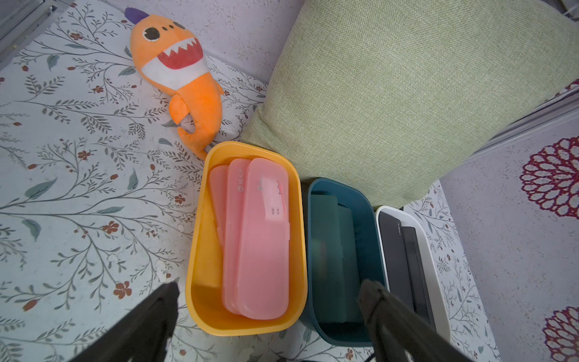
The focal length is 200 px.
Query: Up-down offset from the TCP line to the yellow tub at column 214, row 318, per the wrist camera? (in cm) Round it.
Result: 16 cm down
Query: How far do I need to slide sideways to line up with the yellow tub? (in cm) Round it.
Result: 7 cm to the left
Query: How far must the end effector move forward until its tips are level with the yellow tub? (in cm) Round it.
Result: 8 cm
